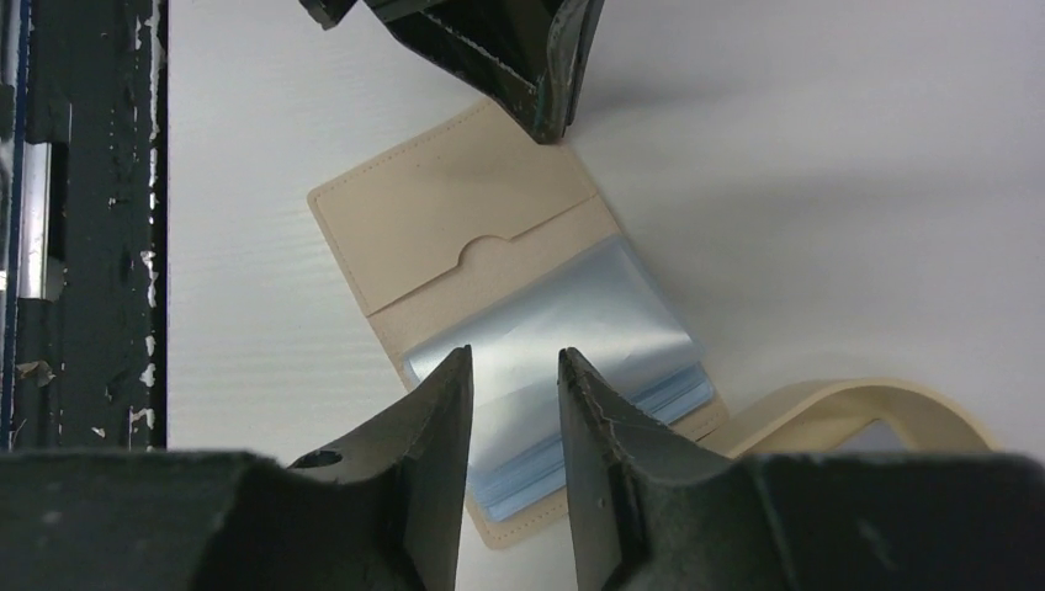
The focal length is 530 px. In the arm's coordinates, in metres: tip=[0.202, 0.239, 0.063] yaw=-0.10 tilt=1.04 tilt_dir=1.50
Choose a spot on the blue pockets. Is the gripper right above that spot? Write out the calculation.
Blue pockets: at (593, 308)
Where the gripper would land: (522, 362)
Error right in the image ≈ 0.027 m
Error up in the image ≈ 0.021 m
Image right, in the arm's axes = (cos(yaw), sin(yaw)) = (cos(-0.10), sin(-0.10)) = (0.995, -0.100)
Image up, in the arm's axes = (-sin(yaw), cos(yaw)) = (0.100, 0.995)
Move = error right × image right + error up × image up = 0.027 × (0.995, -0.100) + 0.021 × (0.100, 0.995) = (0.029, 0.018) m
Goal = tip + move = (0.202, 0.239) + (0.029, 0.018) = (0.231, 0.257) m
Length of the move = √(0.029² + 0.018²) = 0.034 m
Lined up (within 0.02 m)? 0.034 ≥ 0.02, so no
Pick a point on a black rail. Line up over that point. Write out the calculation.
Black rail: at (85, 222)
Where the gripper would land: (522, 362)
Error right in the image ≈ -0.188 m
Error up in the image ≈ 0.061 m
Image right, in the arm's axes = (cos(yaw), sin(yaw)) = (cos(-0.10), sin(-0.10)) = (0.995, -0.100)
Image up, in the arm's axes = (-sin(yaw), cos(yaw)) = (0.100, 0.995)
Move = error right × image right + error up × image up = -0.188 × (0.995, -0.100) + 0.061 × (0.100, 0.995) = (-0.181, 0.079) m
Goal = tip + move = (0.202, 0.239) + (-0.181, 0.079) = (0.021, 0.318) m
Length of the move = √((-0.181)² + 0.079²) = 0.197 m
Lined up to begin with (within 0.02 m)? 0.197 ≥ 0.02, so no
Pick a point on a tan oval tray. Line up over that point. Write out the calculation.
Tan oval tray: at (863, 404)
Where the gripper would land: (522, 362)
Error right in the image ≈ 0.121 m
Error up in the image ≈ -0.015 m
Image right, in the arm's axes = (cos(yaw), sin(yaw)) = (cos(-0.10), sin(-0.10)) = (0.995, -0.100)
Image up, in the arm's axes = (-sin(yaw), cos(yaw)) = (0.100, 0.995)
Move = error right × image right + error up × image up = 0.121 × (0.995, -0.100) + (-0.015) × (0.100, 0.995) = (0.119, -0.027) m
Goal = tip + move = (0.202, 0.239) + (0.119, -0.027) = (0.321, 0.212) m
Length of the move = √(0.119² + (-0.027)²) = 0.122 m
Lined up to begin with (within 0.02 m)? 0.122 ≥ 0.02, so no
